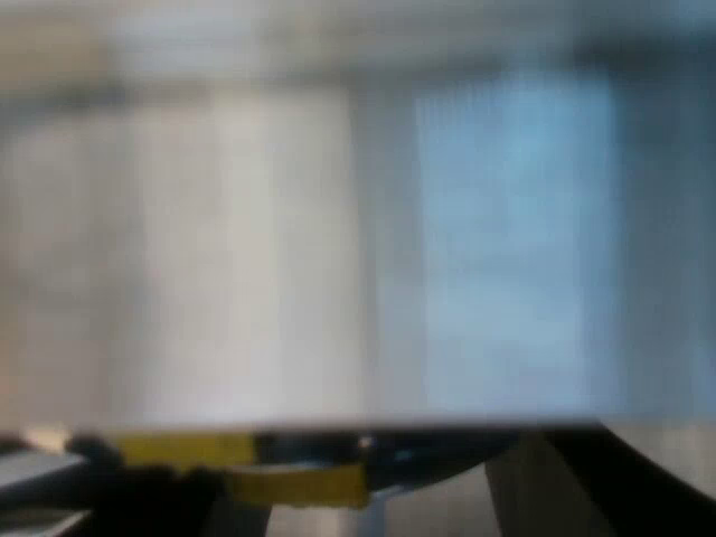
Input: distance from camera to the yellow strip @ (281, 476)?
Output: 11.8 centimetres
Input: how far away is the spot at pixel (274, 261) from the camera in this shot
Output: 12.1 centimetres
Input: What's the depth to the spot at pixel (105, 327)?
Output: 12.3 centimetres
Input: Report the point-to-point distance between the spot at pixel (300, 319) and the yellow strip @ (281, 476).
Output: 2.7 centimetres
